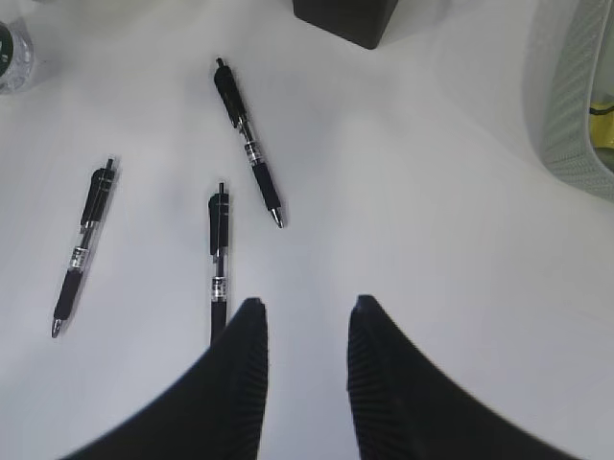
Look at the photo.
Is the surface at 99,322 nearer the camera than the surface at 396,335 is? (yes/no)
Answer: No
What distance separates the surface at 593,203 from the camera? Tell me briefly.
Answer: That's 366 millimeters.
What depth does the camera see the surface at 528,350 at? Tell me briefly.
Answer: The surface at 528,350 sits about 360 millimeters away.
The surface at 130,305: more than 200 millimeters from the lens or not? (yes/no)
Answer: Yes
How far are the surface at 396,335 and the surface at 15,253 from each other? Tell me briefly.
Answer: The distance is about 390 millimeters.
